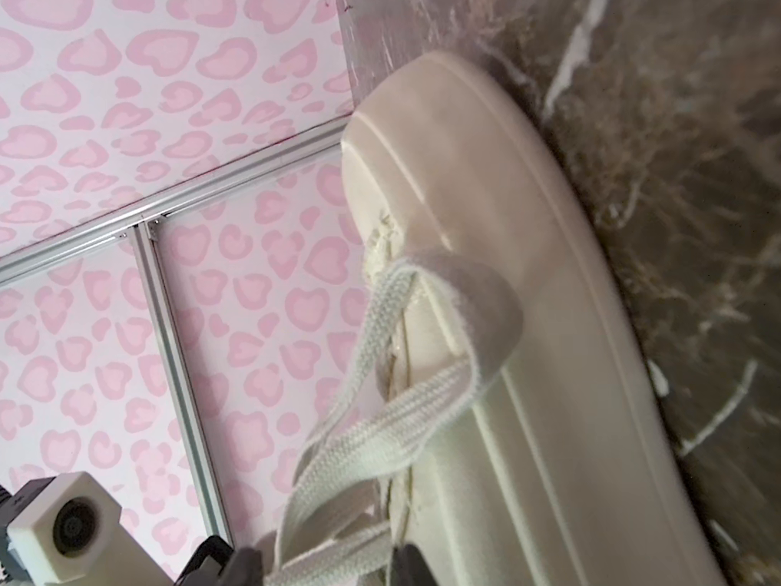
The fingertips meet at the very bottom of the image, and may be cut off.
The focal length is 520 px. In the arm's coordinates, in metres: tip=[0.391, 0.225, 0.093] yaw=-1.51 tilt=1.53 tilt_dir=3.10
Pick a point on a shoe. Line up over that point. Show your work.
Shoe: at (508, 463)
Where the gripper would land: (775, 438)
Error right in the image ~ 0.012 m (measured in the arm's xy plane; from this camera angle, the point appears left of the landing spot)
Error up in the image ~ -0.026 m
Image right, in the arm's axes = (cos(yaw), sin(yaw)) = (cos(-1.51), sin(-1.51)) = (0.061, -0.998)
Image up, in the arm's axes = (-sin(yaw), cos(yaw)) = (0.998, 0.061)
Move = error right * image right + error up * image up = 0.012 * (0.061, -0.998) + (-0.026) * (0.998, 0.061) = (-0.025, -0.014) m
Goal = tip + move = (0.391, 0.225) + (-0.025, -0.014) = (0.366, 0.211) m
Length of the move = sqrt((-0.025)**2 + (-0.014)**2) = 0.029 m
Lined up to begin with (within 0.02 m)? 0.029 >= 0.02, so no
